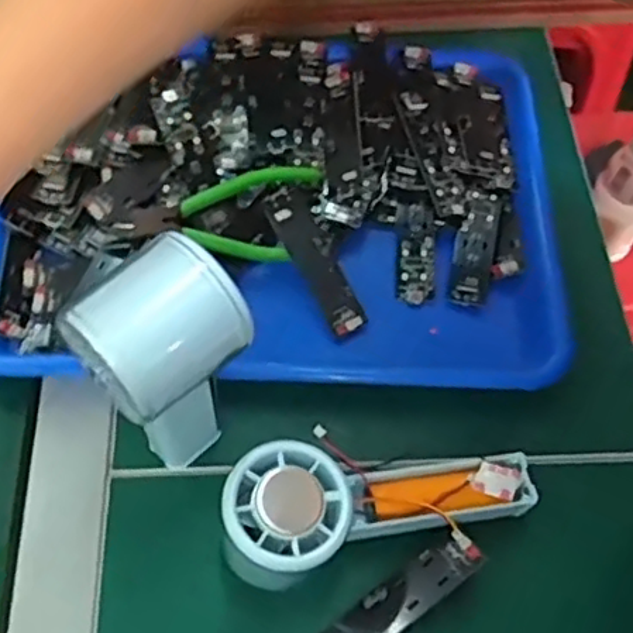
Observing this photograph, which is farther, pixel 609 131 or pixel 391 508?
pixel 609 131

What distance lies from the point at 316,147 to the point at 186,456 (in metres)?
0.206

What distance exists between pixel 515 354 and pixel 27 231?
28.8cm

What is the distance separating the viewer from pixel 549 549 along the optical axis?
402 mm

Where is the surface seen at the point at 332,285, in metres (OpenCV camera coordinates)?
(0.009, -0.018, 0.455)

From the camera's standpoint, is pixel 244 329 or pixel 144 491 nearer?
pixel 244 329

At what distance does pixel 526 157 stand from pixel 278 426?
0.234 m

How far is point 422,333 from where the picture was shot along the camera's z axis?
1.489 ft

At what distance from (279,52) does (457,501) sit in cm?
30.8

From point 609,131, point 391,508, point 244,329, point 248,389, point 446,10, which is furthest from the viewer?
point 609,131

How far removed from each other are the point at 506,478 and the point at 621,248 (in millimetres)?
520

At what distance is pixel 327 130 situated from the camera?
19.57 inches

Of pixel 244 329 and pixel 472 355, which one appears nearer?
pixel 244 329

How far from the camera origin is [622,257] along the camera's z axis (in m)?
0.840

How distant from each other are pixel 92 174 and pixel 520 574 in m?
0.331

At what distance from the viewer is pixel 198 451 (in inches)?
16.55

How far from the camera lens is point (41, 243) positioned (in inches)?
18.39

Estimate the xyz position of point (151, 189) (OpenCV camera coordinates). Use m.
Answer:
(-0.099, -0.076, 0.473)

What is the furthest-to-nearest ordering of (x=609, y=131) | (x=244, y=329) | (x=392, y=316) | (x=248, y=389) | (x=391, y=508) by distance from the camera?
(x=609, y=131), (x=392, y=316), (x=248, y=389), (x=391, y=508), (x=244, y=329)

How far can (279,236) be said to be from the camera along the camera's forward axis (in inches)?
18.08

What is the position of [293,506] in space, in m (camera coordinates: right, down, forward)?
(-0.010, 0.083, 0.349)

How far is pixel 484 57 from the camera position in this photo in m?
0.526

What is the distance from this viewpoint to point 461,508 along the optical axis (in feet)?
1.260
